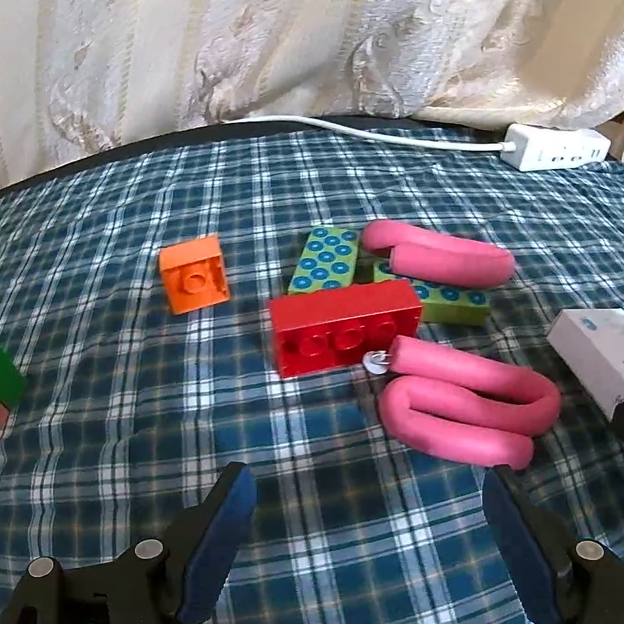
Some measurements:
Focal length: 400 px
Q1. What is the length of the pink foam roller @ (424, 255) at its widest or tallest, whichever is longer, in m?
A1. About 0.084 m.

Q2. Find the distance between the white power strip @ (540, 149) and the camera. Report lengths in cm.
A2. About 34.0 cm.

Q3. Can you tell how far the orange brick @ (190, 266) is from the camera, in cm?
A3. About 17.8 cm.

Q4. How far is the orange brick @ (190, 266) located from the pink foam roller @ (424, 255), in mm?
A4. About 117 mm.

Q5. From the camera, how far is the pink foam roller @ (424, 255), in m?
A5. About 0.196 m.

